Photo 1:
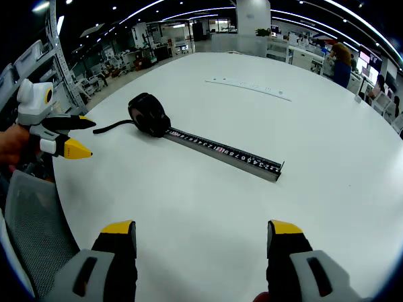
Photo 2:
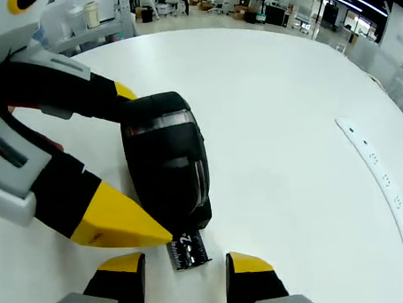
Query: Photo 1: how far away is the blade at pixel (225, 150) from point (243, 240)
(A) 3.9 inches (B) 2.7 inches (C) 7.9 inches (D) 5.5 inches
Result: D
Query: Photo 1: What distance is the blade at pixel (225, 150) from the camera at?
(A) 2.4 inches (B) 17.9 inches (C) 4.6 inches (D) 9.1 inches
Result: D
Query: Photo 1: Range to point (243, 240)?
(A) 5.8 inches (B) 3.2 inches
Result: A
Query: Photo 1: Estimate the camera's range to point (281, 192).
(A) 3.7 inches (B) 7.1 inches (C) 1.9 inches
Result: B
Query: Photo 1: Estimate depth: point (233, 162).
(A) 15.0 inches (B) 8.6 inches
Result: B
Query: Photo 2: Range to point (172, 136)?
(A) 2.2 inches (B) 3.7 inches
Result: B
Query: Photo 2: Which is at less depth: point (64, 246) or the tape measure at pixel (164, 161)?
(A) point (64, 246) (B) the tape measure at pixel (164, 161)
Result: B
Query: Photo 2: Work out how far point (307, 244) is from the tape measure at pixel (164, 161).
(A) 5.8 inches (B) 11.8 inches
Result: A
